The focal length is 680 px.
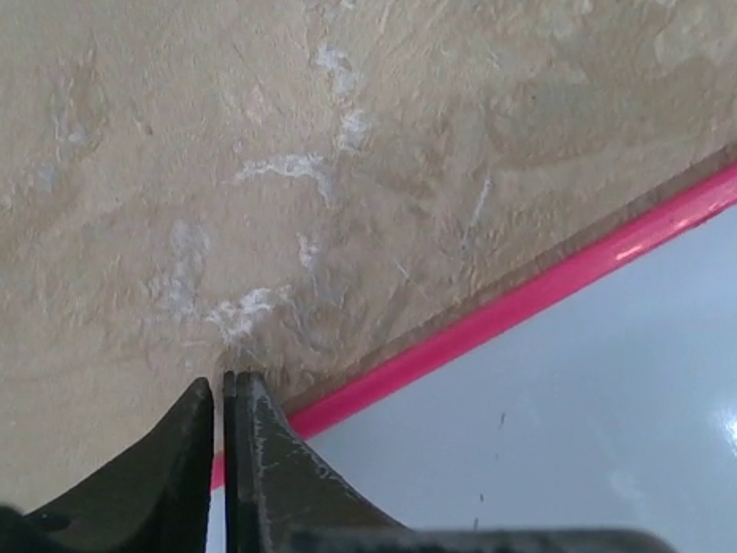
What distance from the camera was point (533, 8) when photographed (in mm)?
129

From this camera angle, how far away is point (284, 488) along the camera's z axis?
0.087 meters

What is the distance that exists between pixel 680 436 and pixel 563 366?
0.95 inches

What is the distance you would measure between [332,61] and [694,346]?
0.086m

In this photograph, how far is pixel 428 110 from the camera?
0.135 metres

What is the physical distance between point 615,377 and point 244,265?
0.077m

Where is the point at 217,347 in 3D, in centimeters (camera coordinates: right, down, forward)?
(-3.4, 1.6, 15.1)

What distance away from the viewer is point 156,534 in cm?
6.9

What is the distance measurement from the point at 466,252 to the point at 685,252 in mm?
38

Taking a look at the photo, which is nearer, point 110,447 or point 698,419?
point 698,419

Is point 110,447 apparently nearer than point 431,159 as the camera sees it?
No

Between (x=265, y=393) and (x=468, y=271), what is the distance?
0.047 meters

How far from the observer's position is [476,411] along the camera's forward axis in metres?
0.142

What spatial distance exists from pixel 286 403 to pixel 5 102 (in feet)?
0.315

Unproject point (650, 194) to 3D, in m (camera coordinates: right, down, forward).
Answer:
(0.050, -0.015, 0.131)

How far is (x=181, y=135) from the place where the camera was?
0.144 meters

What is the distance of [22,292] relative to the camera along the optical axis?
6.19 inches

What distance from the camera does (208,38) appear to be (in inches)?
5.47

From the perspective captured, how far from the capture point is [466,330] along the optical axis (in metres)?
0.140

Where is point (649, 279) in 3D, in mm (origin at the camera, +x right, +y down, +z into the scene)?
(50, 1, 132)

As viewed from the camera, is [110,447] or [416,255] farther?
[110,447]
